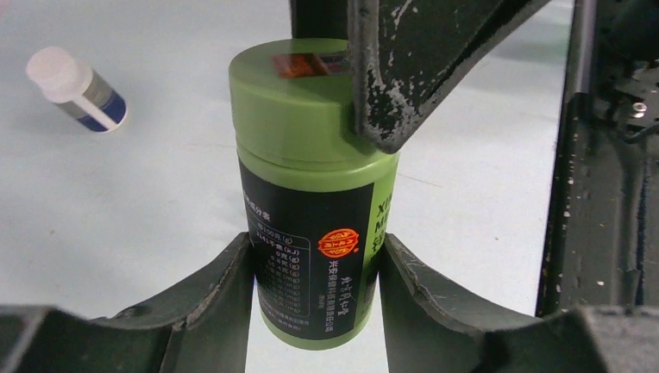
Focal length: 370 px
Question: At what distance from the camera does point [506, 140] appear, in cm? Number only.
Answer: 36.0

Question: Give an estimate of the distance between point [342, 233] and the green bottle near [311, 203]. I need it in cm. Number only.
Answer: 1.4

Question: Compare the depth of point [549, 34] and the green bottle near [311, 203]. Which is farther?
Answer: point [549, 34]

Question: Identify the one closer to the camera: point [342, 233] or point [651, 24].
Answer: point [342, 233]

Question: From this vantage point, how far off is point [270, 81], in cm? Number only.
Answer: 9.2

